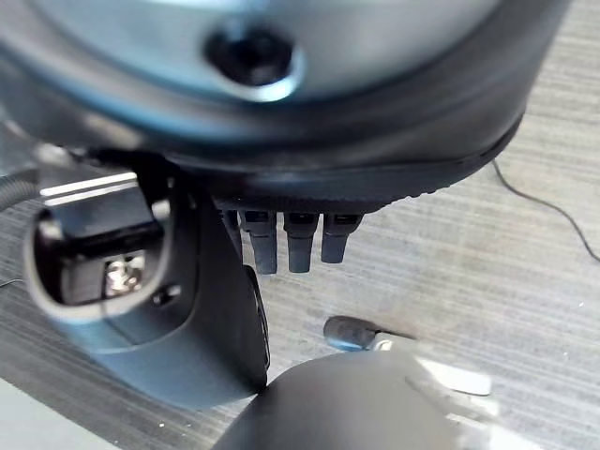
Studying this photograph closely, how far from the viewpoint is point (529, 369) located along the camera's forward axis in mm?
494

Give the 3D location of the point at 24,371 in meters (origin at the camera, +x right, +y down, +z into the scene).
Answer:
(-0.642, 0.319, 0.655)

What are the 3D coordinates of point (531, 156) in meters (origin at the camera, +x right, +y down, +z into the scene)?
(0.471, -0.161, 0.576)

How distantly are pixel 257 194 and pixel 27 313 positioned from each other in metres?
0.907

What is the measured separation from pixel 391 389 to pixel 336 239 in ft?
0.244

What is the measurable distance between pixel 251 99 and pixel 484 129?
2.06 inches

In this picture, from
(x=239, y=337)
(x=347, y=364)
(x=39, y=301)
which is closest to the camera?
(x=39, y=301)

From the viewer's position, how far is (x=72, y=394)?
62.4 centimetres

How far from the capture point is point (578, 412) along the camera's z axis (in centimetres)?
47.2

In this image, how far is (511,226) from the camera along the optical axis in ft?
1.766

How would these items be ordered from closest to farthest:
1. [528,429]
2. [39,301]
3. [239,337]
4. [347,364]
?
[39,301], [239,337], [347,364], [528,429]

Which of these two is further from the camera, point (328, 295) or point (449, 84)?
point (328, 295)

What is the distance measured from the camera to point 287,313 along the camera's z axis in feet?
1.877

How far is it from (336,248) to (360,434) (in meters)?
0.104

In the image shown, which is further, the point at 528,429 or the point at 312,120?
the point at 528,429

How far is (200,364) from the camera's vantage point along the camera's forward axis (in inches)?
2.42

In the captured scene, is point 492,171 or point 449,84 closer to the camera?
point 449,84

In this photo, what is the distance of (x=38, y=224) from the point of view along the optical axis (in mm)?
50

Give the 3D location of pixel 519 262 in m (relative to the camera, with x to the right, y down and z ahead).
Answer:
(0.405, 0.049, 0.522)

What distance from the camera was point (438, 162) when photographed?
2.74 inches

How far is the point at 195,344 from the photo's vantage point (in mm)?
58

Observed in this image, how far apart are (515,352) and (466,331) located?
0.086 metres

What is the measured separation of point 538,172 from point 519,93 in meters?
0.669
